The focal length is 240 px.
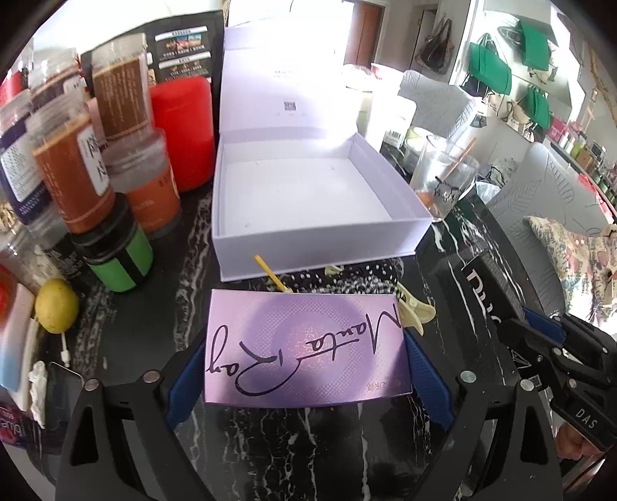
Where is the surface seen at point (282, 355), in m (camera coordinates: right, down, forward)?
(-0.010, 0.037, 0.088)

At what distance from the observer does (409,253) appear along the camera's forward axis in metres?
0.266

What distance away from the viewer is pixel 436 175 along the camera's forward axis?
0.255 meters

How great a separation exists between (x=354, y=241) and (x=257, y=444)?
0.642ft

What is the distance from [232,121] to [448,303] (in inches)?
14.94

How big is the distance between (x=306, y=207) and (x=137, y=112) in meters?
0.227

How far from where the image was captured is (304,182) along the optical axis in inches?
12.73

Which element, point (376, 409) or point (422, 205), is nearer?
point (376, 409)

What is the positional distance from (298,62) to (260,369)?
0.480 m

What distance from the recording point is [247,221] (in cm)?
26.5

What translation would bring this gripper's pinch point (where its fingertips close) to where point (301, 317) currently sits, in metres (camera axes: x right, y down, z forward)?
(-0.002, -0.011, -0.033)

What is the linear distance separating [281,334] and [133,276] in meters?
0.185

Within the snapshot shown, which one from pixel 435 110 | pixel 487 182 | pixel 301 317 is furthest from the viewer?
pixel 487 182

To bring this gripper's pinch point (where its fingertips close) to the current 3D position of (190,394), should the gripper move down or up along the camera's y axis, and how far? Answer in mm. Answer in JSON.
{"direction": "down", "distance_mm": 17}

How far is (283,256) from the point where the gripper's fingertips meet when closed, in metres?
0.093

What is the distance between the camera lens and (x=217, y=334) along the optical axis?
87 millimetres

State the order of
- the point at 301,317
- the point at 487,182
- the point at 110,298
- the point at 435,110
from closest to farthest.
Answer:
the point at 301,317
the point at 110,298
the point at 435,110
the point at 487,182

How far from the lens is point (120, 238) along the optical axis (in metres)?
0.159

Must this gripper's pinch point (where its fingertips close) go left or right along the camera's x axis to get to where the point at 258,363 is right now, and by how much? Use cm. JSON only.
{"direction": "left", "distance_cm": 1.9}

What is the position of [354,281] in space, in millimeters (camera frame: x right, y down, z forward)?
(48, 21, 234)

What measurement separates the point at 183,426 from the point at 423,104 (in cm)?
98.6

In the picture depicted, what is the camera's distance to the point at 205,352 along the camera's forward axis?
3.26 inches

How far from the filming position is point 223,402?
7.4 cm

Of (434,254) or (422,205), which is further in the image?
(434,254)

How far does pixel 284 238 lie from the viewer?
194 mm

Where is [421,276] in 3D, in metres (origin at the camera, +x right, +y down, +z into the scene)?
(0.131, 0.018, 0.249)

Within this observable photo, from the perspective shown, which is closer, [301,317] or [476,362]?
[301,317]
